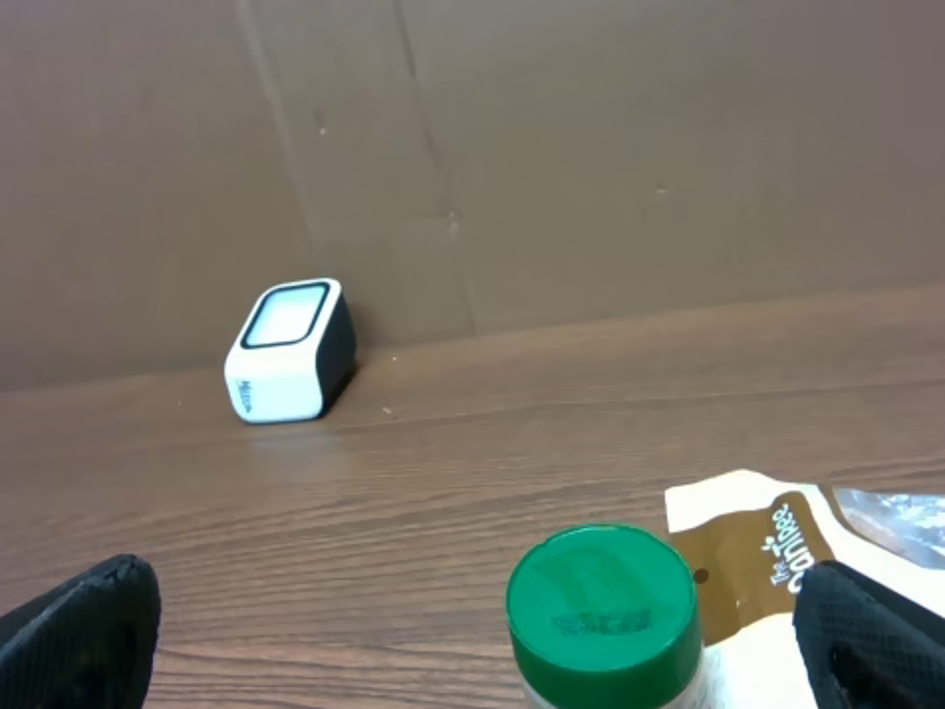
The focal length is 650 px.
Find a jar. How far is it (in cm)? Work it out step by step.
Location: (602, 592)
Opposite edges: (509, 619), (697, 619)
Span in the image = 697 - 509 = 188 px
Physical span ≈ 6.2 cm
Depth = focal length · physical span / span in the image = 650 · 6.2 / 188 = 21.4 cm
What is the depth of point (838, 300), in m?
0.554
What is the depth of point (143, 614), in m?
0.090
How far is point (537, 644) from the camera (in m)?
0.208
